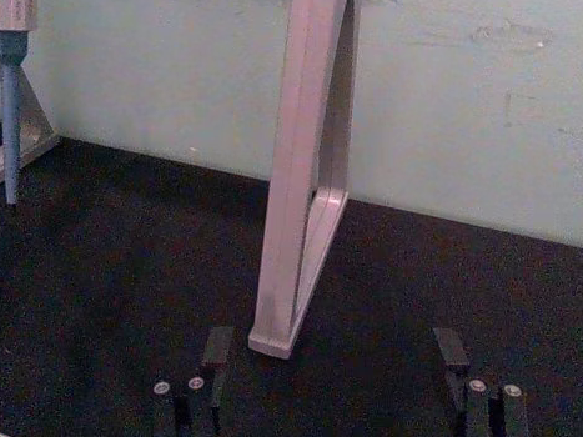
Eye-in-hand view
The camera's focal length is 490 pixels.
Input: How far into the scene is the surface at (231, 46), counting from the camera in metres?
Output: 0.384 m.
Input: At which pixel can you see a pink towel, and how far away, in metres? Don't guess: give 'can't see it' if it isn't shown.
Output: can't see it
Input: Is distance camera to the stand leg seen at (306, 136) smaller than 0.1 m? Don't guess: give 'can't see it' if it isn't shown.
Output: No.
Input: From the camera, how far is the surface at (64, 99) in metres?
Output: 0.459 m.
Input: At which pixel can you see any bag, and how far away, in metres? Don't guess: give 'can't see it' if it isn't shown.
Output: can't see it
